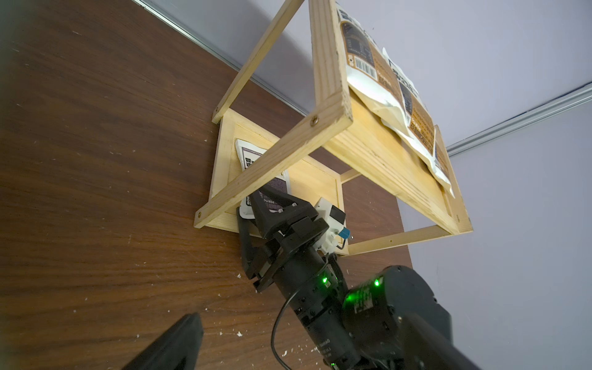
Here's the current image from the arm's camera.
Operator: Depth of the surface at (478,134) from the viewer?
Robot: 65.2 centimeters
Operator: Depth of the surface at (415,303) from the viewer?
Robot: 14.1 centimeters
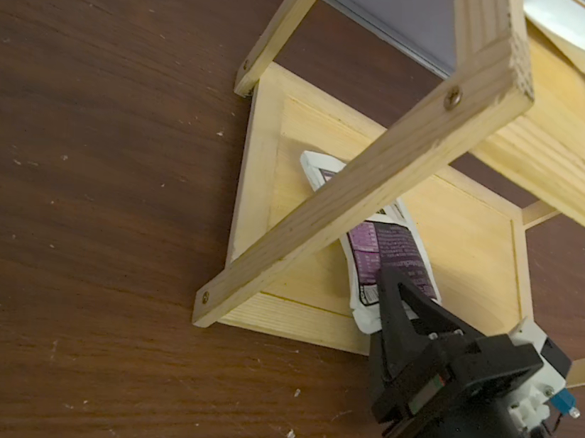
Operator: Depth of the surface at (323,366) from the viewer?
Robot: 32.0 centimeters
Operator: Depth of the surface at (282,318) from the viewer?
Robot: 29.3 centimeters
